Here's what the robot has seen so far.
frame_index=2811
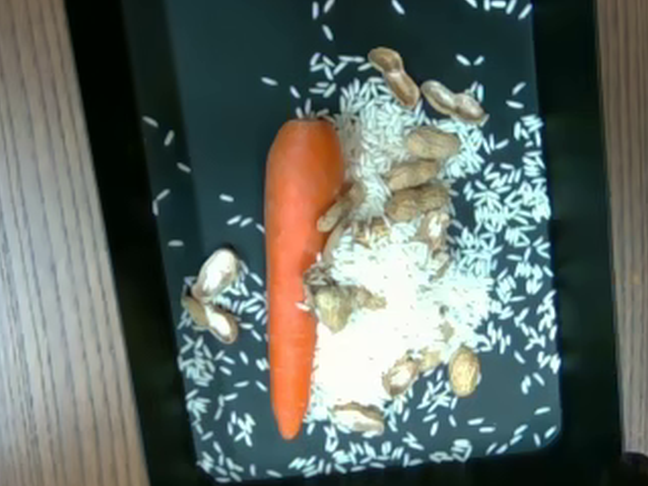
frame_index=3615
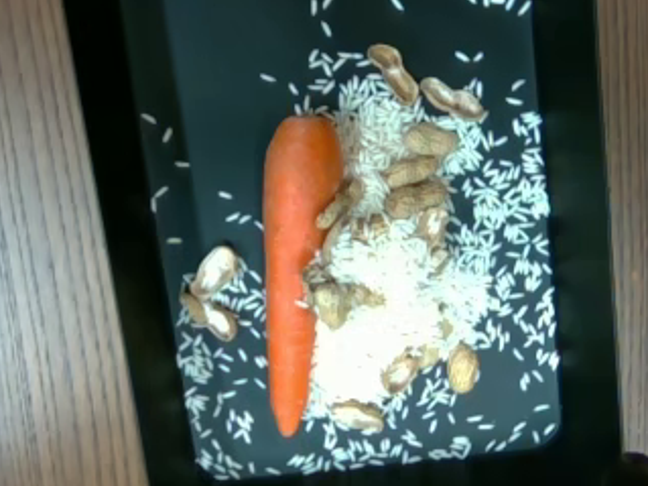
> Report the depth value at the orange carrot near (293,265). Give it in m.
Looks like 0.263m.
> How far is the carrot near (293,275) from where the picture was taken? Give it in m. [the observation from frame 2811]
It's about 0.264m away.
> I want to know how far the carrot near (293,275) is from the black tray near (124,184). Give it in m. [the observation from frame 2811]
That's roughly 0.084m.
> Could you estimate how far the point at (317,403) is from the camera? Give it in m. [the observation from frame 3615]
Looks like 0.292m.
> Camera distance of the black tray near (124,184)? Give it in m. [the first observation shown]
About 0.279m from the camera.
